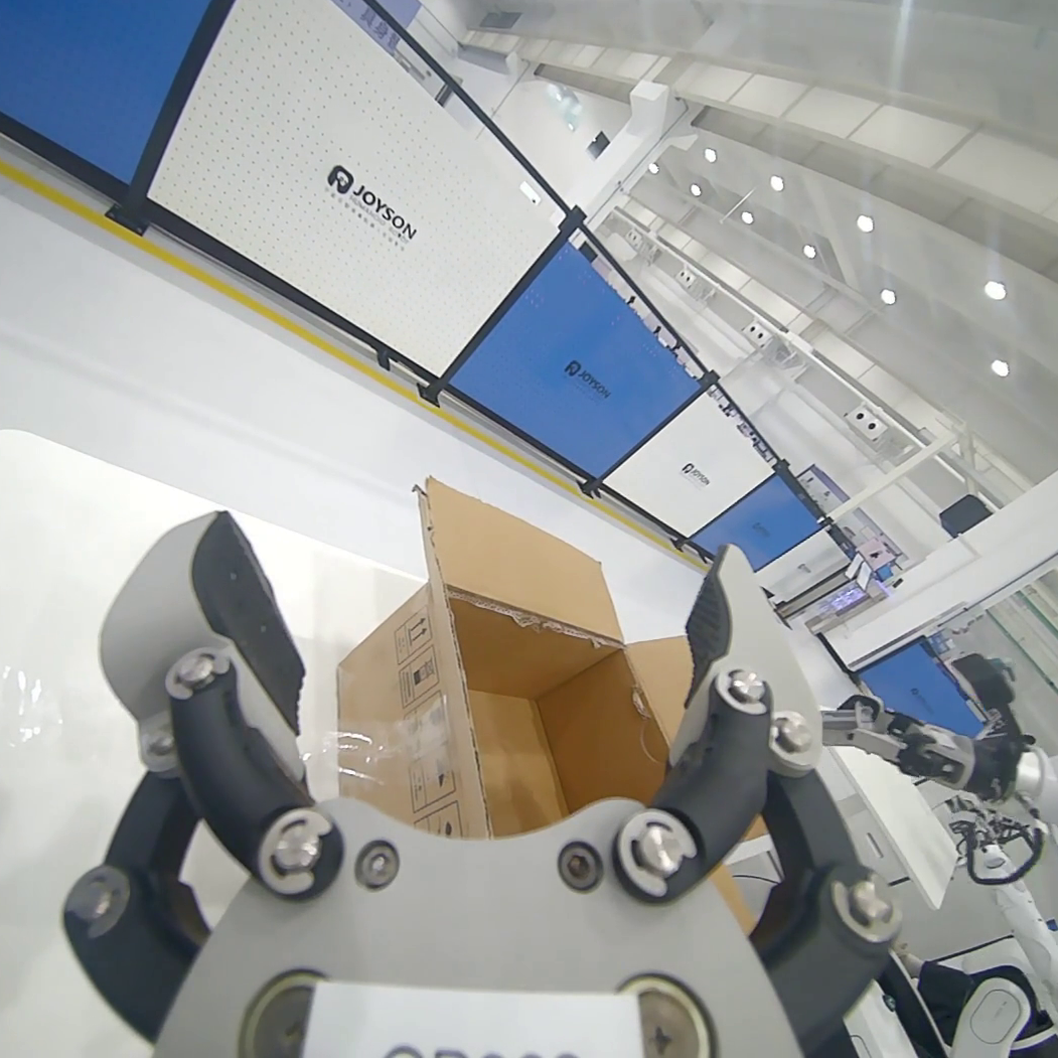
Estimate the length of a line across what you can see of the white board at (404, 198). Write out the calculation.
Actual size ≈ 144.8 cm
Edges: (200, 73), (523, 272)
Size in pixels = √((523 − 200)² + (272 − 73)²) = 379 px
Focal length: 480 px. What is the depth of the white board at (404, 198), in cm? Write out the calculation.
Depth = focal length × actual size / size in pixels = 480 × 144.8 / 379 = 183.4 cm
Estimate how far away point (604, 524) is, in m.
3.320
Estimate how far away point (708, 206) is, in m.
6.411
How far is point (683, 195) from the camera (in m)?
6.563
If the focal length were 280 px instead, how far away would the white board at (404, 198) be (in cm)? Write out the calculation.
Depth = focal length × actual size / size in pixels = 280 × 144.8 / 379 = 107.0 cm
